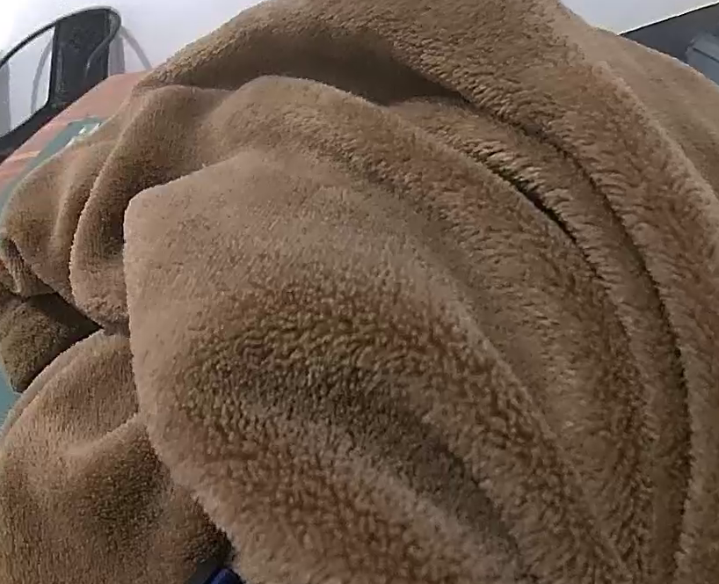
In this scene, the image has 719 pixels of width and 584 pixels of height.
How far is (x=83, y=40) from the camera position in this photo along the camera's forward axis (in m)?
1.613

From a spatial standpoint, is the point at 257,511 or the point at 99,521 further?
the point at 99,521

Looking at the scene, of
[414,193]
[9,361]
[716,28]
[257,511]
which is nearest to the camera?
[257,511]

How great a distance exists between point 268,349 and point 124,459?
2.09 inches

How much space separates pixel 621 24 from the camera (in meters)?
1.681

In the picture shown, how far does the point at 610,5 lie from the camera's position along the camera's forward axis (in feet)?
5.385

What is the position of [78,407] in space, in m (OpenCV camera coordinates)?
(-0.066, 0.022, 0.110)

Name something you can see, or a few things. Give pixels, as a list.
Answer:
- brown fleece garment [479,359]

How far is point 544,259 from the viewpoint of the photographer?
0.259 ft

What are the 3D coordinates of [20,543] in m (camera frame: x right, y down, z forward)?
(-0.076, 0.046, 0.090)

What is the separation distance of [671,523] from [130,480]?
0.325 ft

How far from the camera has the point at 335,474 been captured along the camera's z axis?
2.50 inches

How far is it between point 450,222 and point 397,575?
2.02 inches

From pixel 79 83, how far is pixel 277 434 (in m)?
2.082

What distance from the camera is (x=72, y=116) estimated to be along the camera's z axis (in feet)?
1.561

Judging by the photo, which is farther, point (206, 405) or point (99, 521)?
point (99, 521)

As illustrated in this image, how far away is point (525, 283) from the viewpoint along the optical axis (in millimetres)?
78

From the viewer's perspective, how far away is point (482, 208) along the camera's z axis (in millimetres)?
82
